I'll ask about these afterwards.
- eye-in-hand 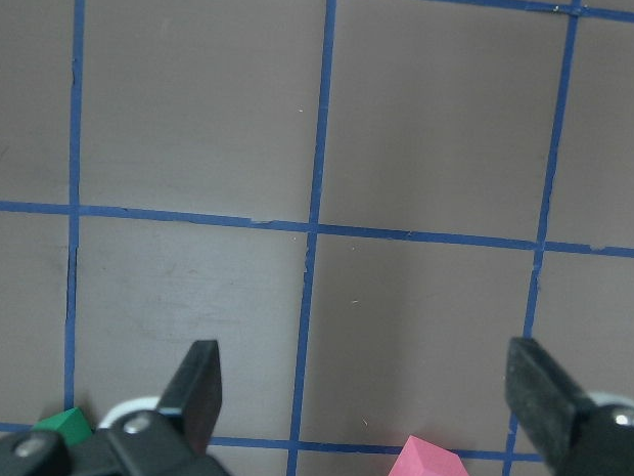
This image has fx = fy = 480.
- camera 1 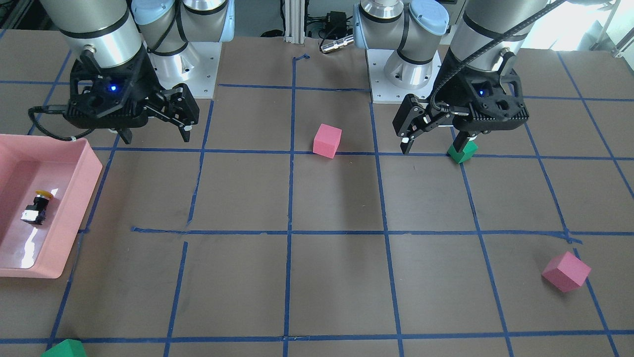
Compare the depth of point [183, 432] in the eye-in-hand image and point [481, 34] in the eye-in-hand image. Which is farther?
Point [481, 34] in the eye-in-hand image
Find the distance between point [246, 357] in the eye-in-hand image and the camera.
50.8 cm
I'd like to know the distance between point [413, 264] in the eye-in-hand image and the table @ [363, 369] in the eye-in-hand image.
12.4 cm
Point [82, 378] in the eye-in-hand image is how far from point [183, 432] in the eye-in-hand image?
46.5 cm
